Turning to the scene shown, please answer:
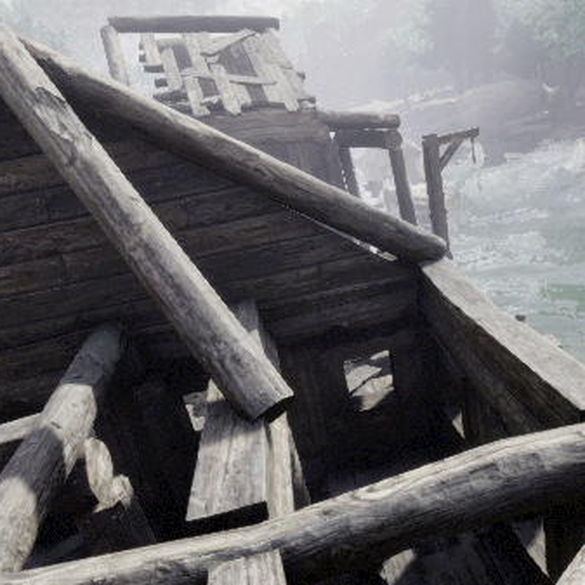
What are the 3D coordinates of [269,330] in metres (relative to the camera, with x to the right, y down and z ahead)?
(-0.27, 0.53, 7.27)

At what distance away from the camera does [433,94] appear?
7771cm

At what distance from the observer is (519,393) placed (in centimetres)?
439

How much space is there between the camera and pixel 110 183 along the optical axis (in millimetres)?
5046

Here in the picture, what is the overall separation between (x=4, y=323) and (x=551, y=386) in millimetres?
6235

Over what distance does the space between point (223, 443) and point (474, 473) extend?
6.06 feet

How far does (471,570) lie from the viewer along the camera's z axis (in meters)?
5.98

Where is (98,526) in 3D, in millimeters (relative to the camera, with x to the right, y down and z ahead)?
(-1735, 2120, 4952)

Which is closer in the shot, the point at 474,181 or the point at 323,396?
the point at 323,396

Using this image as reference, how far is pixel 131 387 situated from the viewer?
734 cm

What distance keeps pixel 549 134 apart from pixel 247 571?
143 feet

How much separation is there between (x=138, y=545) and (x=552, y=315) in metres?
15.8

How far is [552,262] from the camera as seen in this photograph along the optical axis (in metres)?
21.5

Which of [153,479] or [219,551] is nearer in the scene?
[219,551]

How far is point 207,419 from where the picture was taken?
4351 millimetres

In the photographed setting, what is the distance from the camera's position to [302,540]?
2880mm

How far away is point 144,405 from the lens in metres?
7.40

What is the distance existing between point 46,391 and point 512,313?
15175 millimetres

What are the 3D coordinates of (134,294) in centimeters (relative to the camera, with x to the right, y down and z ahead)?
(-188, 7, 707)

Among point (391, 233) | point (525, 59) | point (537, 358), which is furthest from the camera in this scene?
point (525, 59)

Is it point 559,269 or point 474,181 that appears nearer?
point 559,269

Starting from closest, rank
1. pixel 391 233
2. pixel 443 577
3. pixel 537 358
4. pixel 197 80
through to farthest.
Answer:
pixel 537 358 → pixel 443 577 → pixel 391 233 → pixel 197 80

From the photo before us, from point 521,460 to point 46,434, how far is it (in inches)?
143
